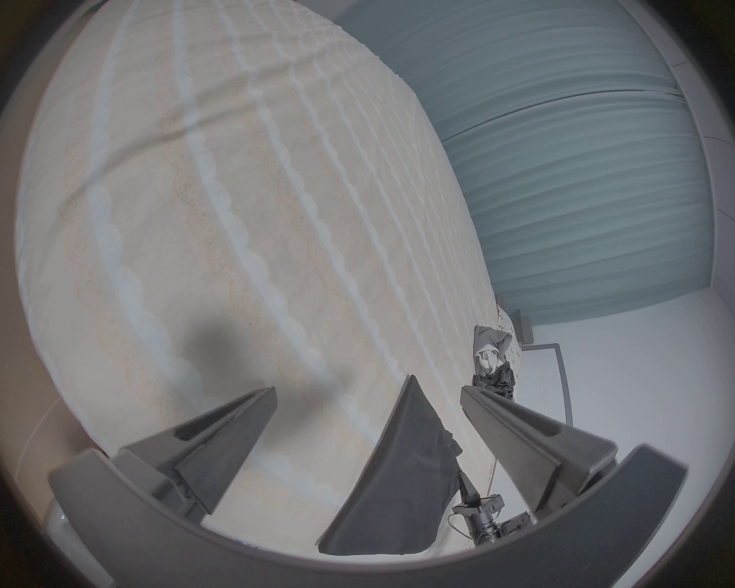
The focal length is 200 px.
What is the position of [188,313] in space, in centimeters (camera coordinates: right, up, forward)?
(-10.1, -1.1, 9.0)

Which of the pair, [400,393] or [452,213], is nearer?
[400,393]

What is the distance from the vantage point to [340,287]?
0.609ft

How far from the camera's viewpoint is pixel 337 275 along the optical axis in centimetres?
18.5

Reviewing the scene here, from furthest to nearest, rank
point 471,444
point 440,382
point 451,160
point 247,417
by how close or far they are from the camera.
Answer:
point 451,160 > point 471,444 > point 440,382 > point 247,417

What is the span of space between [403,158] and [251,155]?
0.357 metres

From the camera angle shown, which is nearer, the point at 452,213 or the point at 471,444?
the point at 471,444

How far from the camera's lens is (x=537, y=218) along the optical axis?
1.093 metres

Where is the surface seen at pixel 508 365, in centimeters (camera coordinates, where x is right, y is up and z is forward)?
(48.0, -23.9, 55.6)

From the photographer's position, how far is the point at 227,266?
0.112m

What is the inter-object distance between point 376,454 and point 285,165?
299 mm

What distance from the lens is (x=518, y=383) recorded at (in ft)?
3.527

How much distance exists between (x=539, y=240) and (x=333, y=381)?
1.719 m

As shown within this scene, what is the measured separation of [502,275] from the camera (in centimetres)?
144.3

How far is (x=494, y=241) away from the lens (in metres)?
1.352

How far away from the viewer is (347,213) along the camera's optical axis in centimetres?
21.1

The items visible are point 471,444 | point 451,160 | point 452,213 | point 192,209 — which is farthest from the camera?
point 451,160

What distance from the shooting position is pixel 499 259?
139.8 cm

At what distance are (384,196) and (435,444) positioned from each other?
0.389 m

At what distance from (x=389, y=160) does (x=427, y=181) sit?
0.208 meters

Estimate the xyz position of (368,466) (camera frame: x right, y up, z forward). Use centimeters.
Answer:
(0.2, -17.9, 16.6)

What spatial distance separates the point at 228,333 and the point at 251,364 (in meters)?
0.025

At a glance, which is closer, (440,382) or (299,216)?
(299,216)
